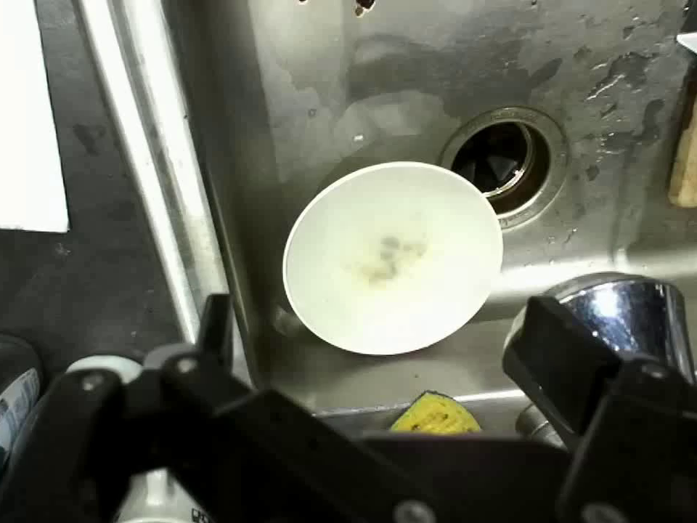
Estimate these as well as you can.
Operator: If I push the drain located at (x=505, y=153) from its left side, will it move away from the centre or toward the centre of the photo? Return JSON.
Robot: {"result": "away from the centre"}
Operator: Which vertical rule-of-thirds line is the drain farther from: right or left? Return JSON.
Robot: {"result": "left"}
